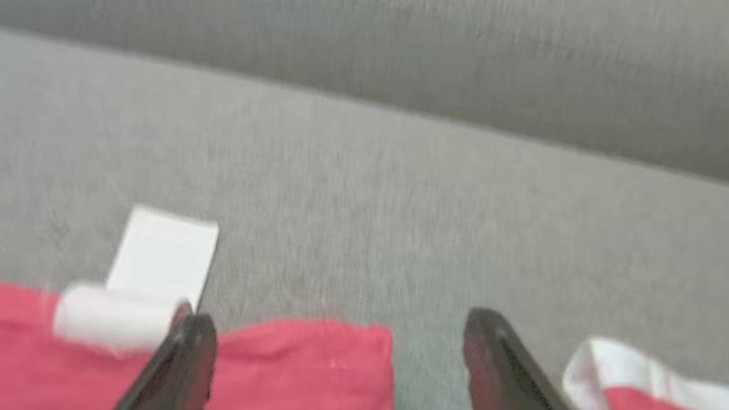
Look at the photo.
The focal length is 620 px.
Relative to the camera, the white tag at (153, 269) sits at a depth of 16.7 cm.
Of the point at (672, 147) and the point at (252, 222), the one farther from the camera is the point at (672, 147).
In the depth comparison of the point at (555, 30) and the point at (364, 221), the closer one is the point at (364, 221).
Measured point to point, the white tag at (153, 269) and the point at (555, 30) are 28.3 cm apart.
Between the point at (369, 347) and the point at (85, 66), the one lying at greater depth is the point at (85, 66).
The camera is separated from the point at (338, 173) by 21.7 cm.
